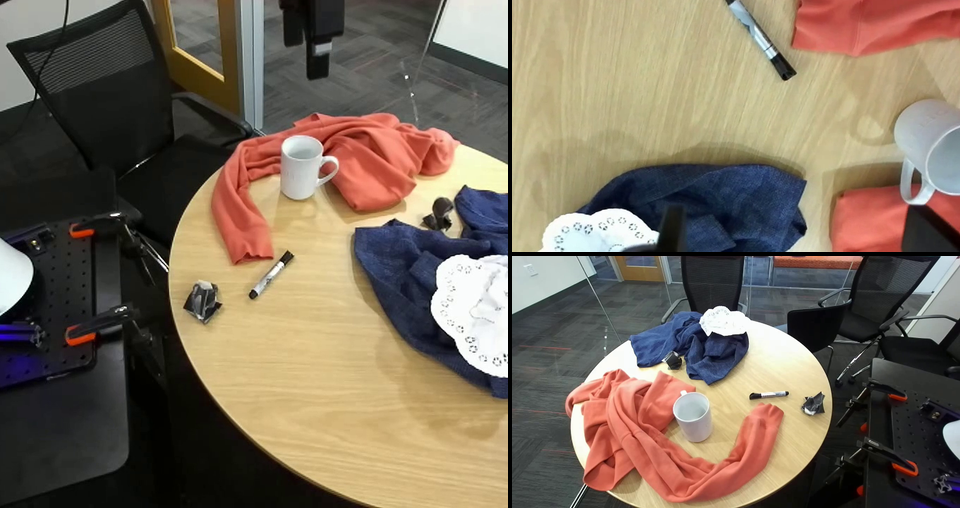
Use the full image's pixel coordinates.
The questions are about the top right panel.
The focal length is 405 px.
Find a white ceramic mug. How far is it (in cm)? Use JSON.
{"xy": [951, 149], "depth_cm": 52.2}
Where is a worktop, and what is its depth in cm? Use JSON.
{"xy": [609, 84], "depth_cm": 56.1}
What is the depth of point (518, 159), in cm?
61.2
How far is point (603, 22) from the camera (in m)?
0.535
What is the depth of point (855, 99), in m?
0.549
